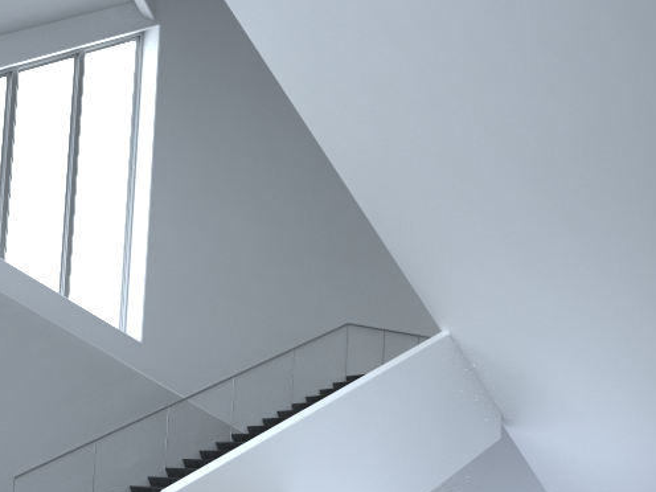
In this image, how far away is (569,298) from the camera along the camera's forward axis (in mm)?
13518

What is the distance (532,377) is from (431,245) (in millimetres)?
2564

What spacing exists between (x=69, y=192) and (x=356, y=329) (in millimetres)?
7026

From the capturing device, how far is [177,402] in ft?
69.0

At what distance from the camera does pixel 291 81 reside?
14.8 m

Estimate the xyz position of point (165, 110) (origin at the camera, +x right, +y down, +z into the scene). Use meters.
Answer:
(-2.97, -2.47, 21.66)

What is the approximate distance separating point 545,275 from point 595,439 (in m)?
3.90

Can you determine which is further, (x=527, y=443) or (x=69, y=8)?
(x=69, y=8)

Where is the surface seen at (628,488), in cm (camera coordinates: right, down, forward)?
(437, 352, 1689)

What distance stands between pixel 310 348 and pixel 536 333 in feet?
29.8

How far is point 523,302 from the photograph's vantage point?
14.6 meters

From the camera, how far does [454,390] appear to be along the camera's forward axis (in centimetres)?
1753

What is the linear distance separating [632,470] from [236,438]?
8.15 m

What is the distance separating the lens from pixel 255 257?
2281 centimetres

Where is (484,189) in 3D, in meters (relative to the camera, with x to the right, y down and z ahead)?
(1.72, -0.61, 13.04)

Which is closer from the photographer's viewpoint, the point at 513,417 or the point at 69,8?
the point at 513,417

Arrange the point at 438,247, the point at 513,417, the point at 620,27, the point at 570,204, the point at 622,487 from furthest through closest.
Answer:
1. the point at 513,417
2. the point at 622,487
3. the point at 438,247
4. the point at 570,204
5. the point at 620,27

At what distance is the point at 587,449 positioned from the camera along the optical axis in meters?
16.9

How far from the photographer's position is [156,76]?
21.6 meters

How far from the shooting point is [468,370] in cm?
1792

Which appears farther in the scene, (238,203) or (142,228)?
(238,203)

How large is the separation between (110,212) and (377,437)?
7818mm

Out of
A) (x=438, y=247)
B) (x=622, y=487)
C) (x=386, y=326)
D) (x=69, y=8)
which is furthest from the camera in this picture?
(x=386, y=326)
